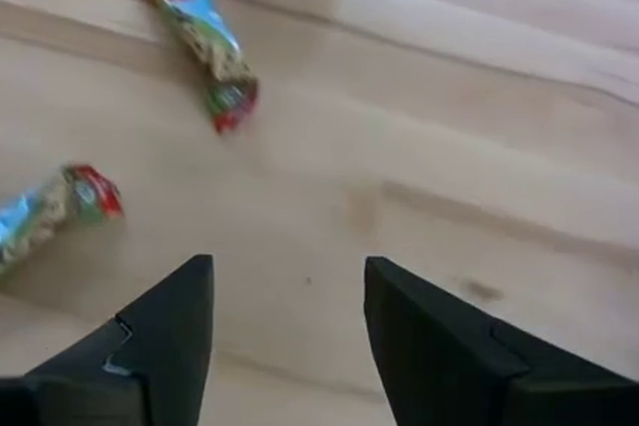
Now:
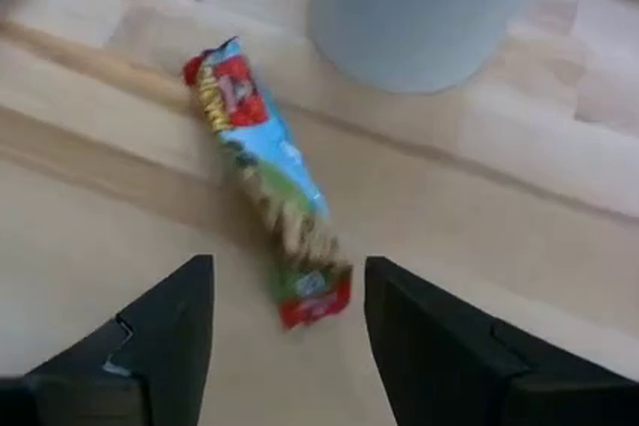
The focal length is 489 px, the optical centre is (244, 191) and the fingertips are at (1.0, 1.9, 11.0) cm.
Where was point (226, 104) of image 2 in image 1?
out of view
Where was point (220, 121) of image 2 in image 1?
out of view
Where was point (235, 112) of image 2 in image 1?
out of view
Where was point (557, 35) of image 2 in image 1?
out of view
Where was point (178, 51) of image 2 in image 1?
out of view
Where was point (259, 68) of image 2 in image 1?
out of view
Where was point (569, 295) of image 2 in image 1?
[405, 105]
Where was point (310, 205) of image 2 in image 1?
[229, 47]
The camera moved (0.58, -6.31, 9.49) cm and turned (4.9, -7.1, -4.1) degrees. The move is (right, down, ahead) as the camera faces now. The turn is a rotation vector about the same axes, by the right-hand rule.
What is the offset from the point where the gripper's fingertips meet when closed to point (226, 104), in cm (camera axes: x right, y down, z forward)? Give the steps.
Match in image 1: out of view, so can't triangulate
Estimated depth ~ 20.6 cm
Right of the camera = (x - centre x) * depth / focal length = (226 - 244) * 20.6 / 489 = -0.8 cm
Down from the camera = (y - centre y) * depth / focal length = (104 - 191) * 20.6 / 489 = -3.7 cm
From the fingertips = (right, down, depth) - fingertips = (-0.8, -3.7, 20.6) - (1.0, 1.9, 11.0) = (-1.8, -5.6, 9.6) cm
Would closing now pinch that exact spot? no
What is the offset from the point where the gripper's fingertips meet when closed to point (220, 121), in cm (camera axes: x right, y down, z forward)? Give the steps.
Match in image 1: out of view, so can't triangulate
Estimated depth ~ 20.3 cm
Right of the camera = (x - centre x) * depth / focal length = (220 - 244) * 20.3 / 489 = -1.0 cm
Down from the camera = (y - centre y) * depth / focal length = (121 - 191) * 20.3 / 489 = -2.9 cm
From the fingertips = (right, down, depth) - fingertips = (-1.0, -2.9, 20.3) - (1.0, 1.9, 11.0) = (-2.0, -4.8, 9.3) cm
Would closing now pinch that exact spot? no
